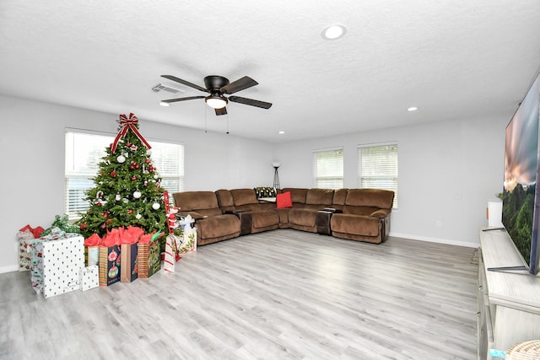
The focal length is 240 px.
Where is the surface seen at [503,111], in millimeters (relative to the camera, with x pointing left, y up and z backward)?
(-3742, 1096, -3842)

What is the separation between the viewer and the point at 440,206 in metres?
4.52

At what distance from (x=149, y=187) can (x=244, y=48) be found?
7.44 ft

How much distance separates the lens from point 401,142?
4.94 metres

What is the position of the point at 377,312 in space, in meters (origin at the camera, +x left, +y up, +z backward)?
(-0.96, -1.18, -2.13)

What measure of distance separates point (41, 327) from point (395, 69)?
152 inches

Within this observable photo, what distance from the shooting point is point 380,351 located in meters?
1.65

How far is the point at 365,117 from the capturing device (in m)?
4.23

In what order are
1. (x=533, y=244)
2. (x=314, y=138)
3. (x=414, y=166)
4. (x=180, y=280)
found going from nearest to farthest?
(x=533, y=244)
(x=180, y=280)
(x=414, y=166)
(x=314, y=138)

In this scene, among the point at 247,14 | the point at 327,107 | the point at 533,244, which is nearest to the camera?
the point at 533,244

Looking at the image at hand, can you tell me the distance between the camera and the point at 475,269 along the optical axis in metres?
3.13

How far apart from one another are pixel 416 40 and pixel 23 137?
4.74 meters

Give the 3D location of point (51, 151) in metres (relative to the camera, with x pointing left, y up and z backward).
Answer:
(3.17, 0.42, -3.48)

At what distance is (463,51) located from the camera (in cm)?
203

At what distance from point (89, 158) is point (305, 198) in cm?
453

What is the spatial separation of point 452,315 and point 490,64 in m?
2.33

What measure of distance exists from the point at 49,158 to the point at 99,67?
6.66 ft

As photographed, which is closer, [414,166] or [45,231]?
[45,231]

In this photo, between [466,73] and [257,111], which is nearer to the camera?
[466,73]

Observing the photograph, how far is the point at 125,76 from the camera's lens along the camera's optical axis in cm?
256

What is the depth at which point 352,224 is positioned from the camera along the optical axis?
462 cm

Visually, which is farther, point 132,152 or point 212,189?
point 212,189

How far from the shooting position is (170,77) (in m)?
2.11
